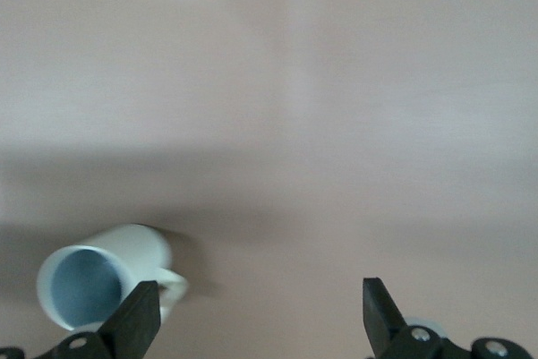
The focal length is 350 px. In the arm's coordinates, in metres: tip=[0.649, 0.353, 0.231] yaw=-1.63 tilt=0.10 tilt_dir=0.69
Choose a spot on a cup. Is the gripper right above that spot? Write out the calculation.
Cup: at (88, 277)
Where the gripper would land: (288, 202)
Error right in the image ≈ -0.197 m
Error up in the image ≈ -0.065 m
Image right, in the arm's axes = (cos(yaw), sin(yaw)) = (cos(-1.63), sin(-1.63)) = (-0.059, -0.998)
Image up, in the arm's axes = (-sin(yaw), cos(yaw)) = (0.998, -0.059)
Move = error right · image right + error up · image up = -0.197 · (-0.059, -0.998) + (-0.065) · (0.998, -0.059) = (-0.053, 0.200) m
Target = tip + move = (0.649, 0.353) + (-0.053, 0.200) = (0.596, 0.553) m
Distance to move = √((-0.053)² + 0.200²) = 0.207 m
Lined up (within 0.02 m)? 0.207 ≥ 0.02, so no
